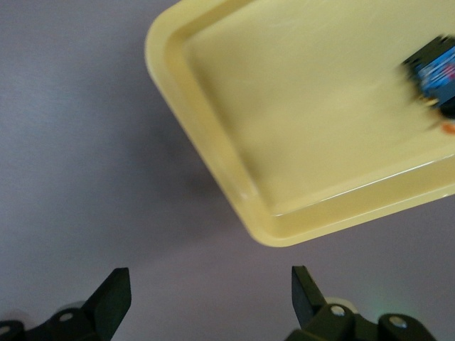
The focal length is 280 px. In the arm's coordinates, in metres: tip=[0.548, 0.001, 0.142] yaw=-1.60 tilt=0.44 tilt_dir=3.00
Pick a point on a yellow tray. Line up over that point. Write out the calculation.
Yellow tray: pixel (289, 92)
Spot straight below the gripper: (223, 166)
Error right in the image: about 0.061 m
Error up in the image: about 0.066 m
Image right, in the arm's axes = (cos(yaw), sin(yaw)) = (cos(-1.60), sin(-1.60)) = (-0.029, -1.000)
Image up, in the arm's axes = (-sin(yaw), cos(yaw)) = (1.000, -0.029)
Move = error right * image right + error up * image up = 0.061 * (-0.029, -1.000) + 0.066 * (1.000, -0.029) = (0.064, -0.063) m
Target = tip + move = (0.548, 0.001) + (0.064, -0.063) = (0.612, -0.062) m
Distance to move = sqrt(0.064^2 + (-0.063)^2) = 0.090 m
Lined up before moving (within 0.02 m)? 0.090 >= 0.02, so no
